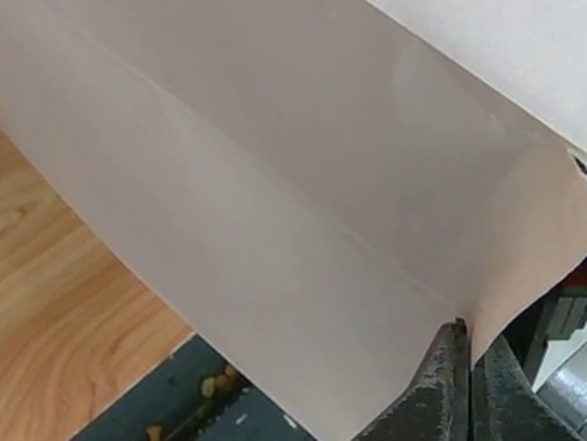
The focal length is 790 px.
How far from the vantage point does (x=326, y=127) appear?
149 millimetres

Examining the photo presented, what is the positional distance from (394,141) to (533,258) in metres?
0.03

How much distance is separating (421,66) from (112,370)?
0.24m

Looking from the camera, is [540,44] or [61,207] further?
[61,207]

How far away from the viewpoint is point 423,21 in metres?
0.12

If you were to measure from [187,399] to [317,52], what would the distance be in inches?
9.98

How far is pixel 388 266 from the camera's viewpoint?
15.3 cm

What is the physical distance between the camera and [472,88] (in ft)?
0.39

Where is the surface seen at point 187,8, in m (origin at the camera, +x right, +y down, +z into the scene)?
(-0.020, -0.041, 0.164)

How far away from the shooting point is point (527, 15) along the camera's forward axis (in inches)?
4.76

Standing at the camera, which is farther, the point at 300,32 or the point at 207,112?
the point at 207,112

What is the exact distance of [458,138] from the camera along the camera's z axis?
0.411ft

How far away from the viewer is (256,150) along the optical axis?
169 millimetres

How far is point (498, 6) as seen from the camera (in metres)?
0.12

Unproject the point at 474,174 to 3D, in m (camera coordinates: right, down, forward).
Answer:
(0.029, -0.008, 0.126)

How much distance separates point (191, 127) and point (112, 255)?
16.7 cm

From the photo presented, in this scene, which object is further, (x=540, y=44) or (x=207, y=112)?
(x=207, y=112)

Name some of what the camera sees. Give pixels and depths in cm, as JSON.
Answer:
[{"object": "bag", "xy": [293, 72], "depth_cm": 14.9}]
